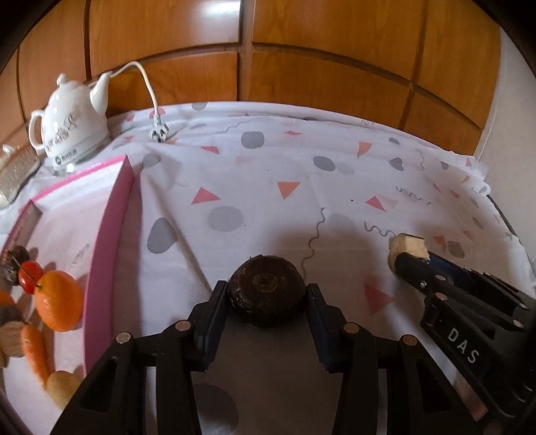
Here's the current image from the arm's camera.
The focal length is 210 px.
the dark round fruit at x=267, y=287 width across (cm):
4.0
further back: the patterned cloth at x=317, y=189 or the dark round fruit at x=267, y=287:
patterned cloth
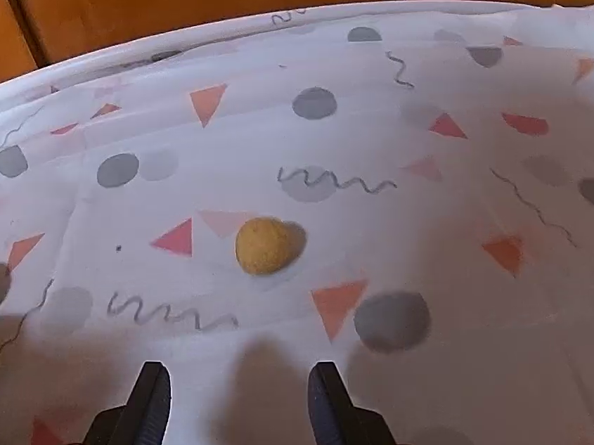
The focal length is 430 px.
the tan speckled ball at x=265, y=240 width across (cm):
2.8
